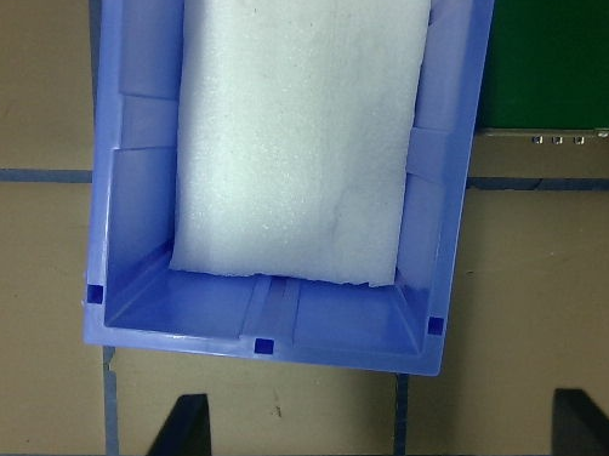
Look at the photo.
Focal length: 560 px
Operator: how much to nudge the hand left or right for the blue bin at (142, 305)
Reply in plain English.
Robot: I'd say 13.2 cm left.
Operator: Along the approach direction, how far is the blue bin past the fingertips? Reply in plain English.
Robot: Looks like 18.5 cm.
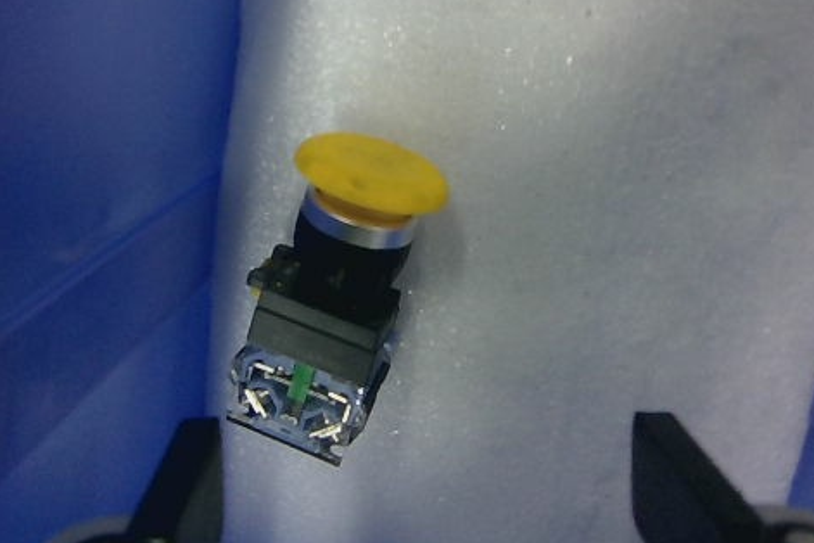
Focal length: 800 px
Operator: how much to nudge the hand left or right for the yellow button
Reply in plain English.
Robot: I'd say 0.9 cm left.
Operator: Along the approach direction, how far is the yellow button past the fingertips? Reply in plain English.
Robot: Looks like 4.1 cm.
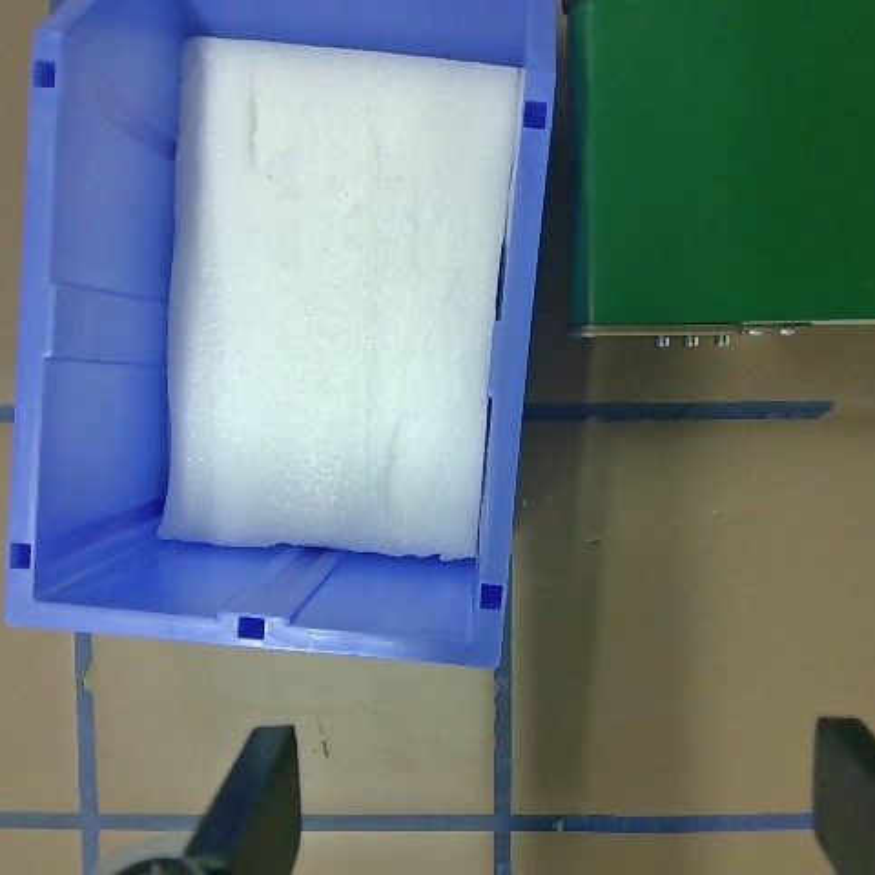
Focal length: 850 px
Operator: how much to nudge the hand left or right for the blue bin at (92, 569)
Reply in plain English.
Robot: I'd say 19.1 cm left.
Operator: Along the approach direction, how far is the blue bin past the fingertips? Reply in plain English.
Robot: Looks like 21.8 cm.
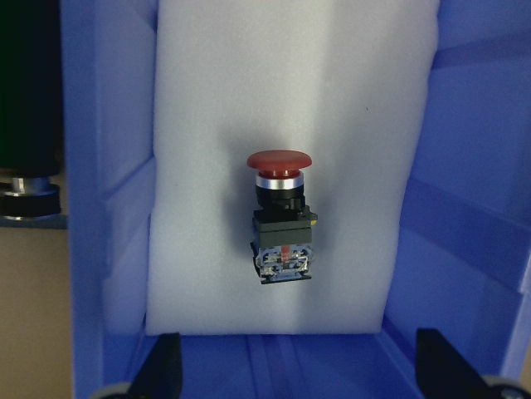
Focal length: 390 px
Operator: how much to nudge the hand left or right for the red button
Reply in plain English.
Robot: I'd say 0.5 cm left.
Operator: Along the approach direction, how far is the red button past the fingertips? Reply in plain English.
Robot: Looks like 6.8 cm.
